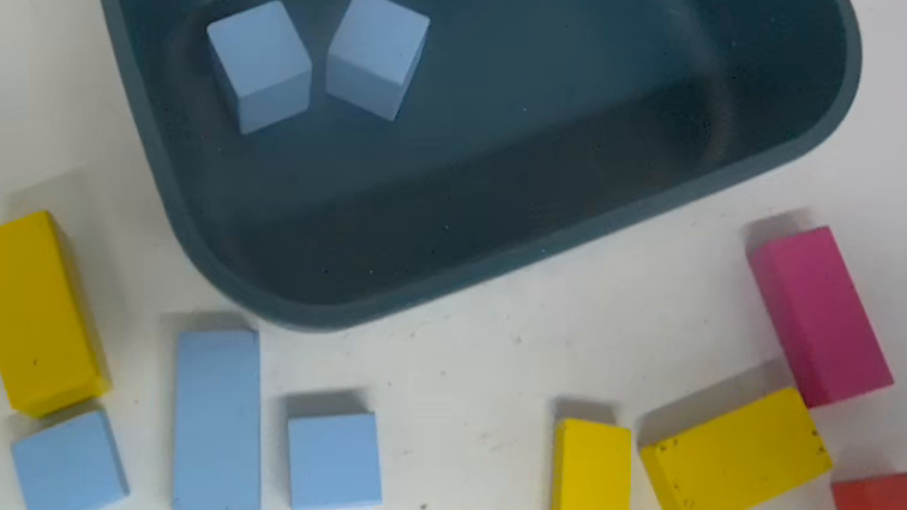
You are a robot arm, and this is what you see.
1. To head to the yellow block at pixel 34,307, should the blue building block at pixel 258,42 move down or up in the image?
Down.
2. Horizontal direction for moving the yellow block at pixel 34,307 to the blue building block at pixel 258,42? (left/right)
Right.
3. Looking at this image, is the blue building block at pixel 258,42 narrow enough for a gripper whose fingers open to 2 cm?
No.
